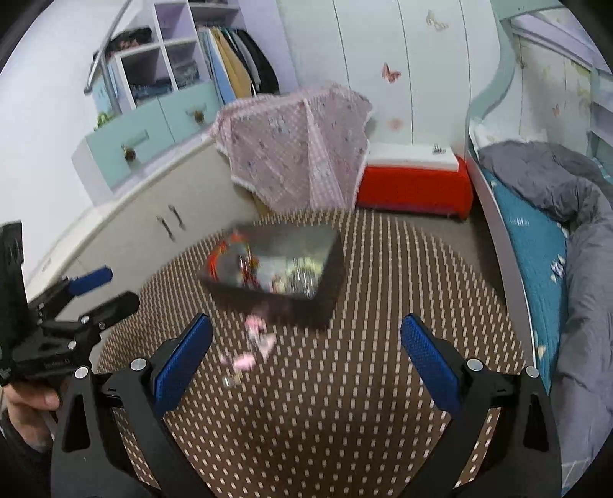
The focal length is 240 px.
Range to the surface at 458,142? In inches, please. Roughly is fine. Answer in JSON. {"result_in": 47}
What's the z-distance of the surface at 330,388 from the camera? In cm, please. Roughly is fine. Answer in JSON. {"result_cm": 19}
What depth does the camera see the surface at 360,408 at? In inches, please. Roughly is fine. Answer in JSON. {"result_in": 6}
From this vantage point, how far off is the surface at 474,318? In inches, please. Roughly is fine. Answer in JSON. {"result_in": 8}
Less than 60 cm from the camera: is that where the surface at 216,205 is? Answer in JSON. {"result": false}
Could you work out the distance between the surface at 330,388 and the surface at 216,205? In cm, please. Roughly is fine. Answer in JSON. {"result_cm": 100}
